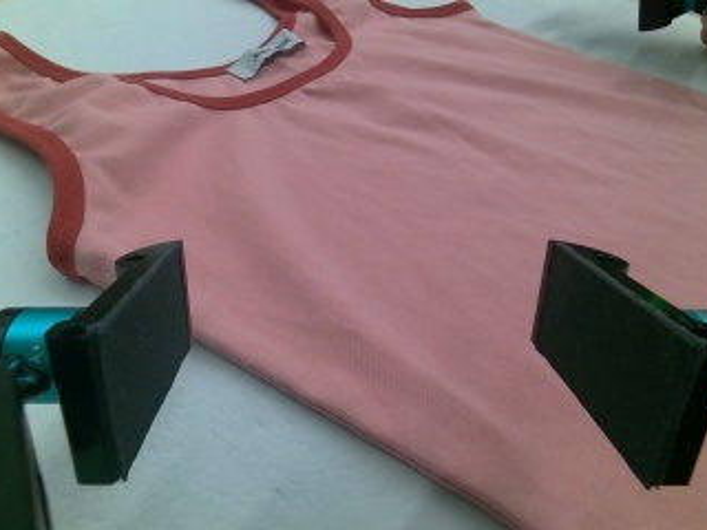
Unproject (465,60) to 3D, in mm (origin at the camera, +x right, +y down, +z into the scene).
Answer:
(69, -128, 304)

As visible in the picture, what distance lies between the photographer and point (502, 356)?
149 mm

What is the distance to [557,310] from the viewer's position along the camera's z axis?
10.0 cm

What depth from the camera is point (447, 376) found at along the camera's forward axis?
0.463 feet

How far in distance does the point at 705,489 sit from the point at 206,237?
0.533ft

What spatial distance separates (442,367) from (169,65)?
22.7 centimetres

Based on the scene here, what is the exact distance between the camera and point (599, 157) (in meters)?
0.244

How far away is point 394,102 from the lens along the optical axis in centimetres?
26.0

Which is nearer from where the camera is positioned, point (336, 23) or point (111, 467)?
point (111, 467)

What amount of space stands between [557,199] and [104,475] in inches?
7.94

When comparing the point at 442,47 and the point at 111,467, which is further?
the point at 442,47

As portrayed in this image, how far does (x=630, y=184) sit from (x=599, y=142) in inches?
1.37

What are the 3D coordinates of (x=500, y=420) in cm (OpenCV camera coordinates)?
(4.0, 4.3, 13.4)

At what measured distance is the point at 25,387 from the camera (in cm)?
6.9

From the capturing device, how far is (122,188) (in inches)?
7.11

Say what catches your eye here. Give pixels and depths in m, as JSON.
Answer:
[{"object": "small grey label", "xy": [261, 56], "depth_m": 0.278}]

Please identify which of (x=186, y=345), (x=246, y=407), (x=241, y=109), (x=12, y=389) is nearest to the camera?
(x=12, y=389)

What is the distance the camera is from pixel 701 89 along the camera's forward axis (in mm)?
326
